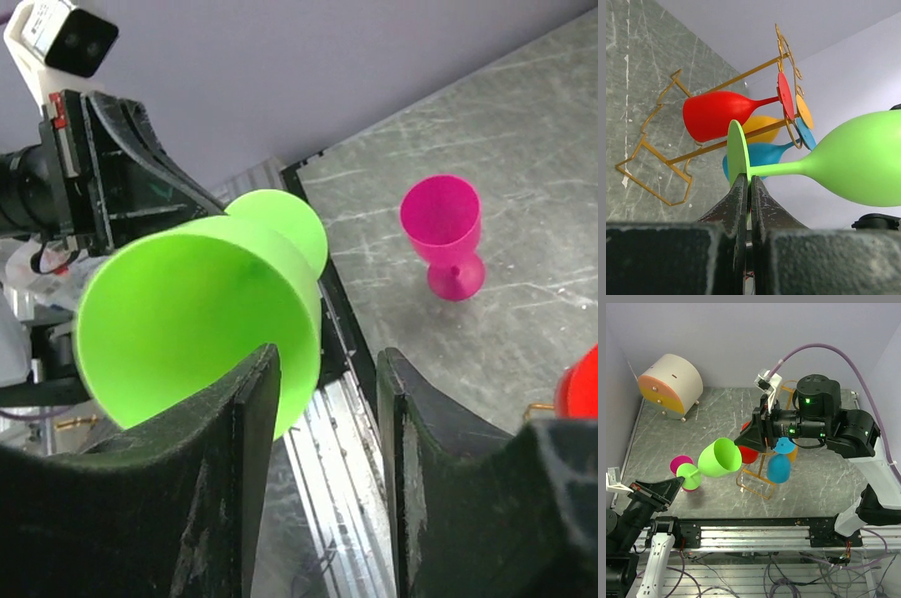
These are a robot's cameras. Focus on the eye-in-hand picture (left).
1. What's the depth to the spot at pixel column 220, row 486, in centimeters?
8.6 centimeters
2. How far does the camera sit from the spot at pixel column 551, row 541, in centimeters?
3.3 centimeters
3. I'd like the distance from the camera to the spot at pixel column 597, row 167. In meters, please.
0.600 meters
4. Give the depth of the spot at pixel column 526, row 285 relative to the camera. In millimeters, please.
586 millimeters
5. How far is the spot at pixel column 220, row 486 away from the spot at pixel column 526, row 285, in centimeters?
58.4 centimeters
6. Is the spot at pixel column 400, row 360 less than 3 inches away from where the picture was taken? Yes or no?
no
